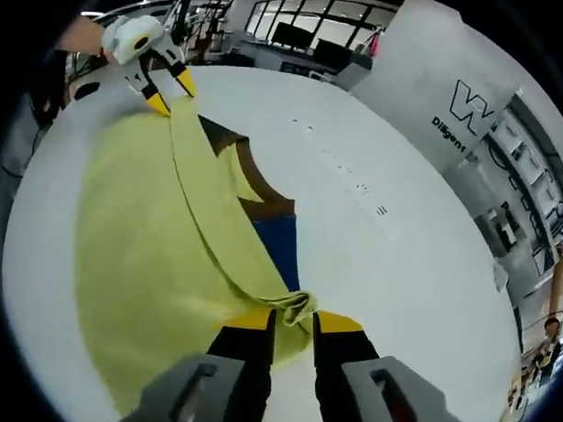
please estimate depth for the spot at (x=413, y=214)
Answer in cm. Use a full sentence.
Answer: The depth at the spot at (x=413, y=214) is 28.6 cm.
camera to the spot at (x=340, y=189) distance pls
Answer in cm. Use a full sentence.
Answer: Along the camera's viewing axis, the spot at (x=340, y=189) is 25.2 cm out.
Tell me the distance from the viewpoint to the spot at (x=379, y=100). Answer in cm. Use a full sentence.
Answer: The camera sees the spot at (x=379, y=100) at a depth of 197.9 cm.
